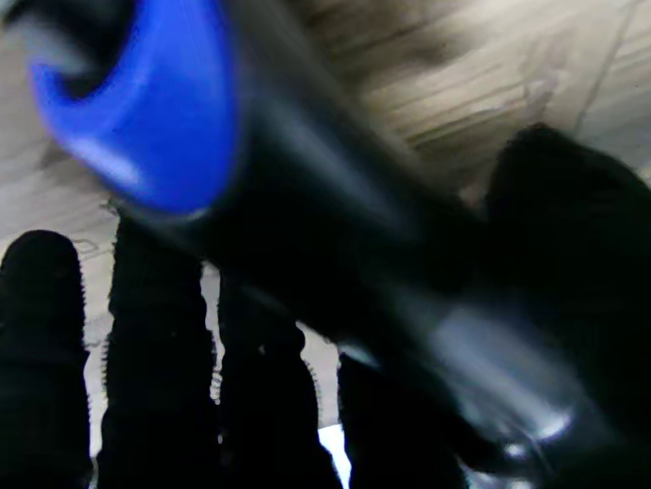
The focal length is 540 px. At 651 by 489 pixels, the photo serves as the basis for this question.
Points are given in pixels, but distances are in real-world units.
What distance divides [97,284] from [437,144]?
0.10 meters

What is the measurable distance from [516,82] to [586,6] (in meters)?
0.02

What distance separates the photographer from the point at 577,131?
14.5 cm

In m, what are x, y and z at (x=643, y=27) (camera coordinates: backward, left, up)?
(-0.117, -0.064, 0.044)

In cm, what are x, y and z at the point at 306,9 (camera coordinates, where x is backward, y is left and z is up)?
(-9.0, 0.3, 4.0)

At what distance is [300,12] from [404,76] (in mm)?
29

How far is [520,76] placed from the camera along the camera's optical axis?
0.396 feet

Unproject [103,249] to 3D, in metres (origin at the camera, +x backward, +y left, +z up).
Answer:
(-0.137, 0.059, -0.001)

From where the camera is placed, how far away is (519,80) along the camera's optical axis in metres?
0.12

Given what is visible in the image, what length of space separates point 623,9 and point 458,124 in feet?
0.12

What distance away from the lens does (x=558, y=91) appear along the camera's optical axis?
12.8 centimetres

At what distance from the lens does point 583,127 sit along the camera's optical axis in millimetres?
143

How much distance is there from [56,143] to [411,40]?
0.237ft

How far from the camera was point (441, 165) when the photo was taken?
14.3 centimetres

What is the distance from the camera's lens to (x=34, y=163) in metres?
0.10

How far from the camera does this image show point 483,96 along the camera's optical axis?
0.403 ft

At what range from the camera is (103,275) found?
14.3 centimetres
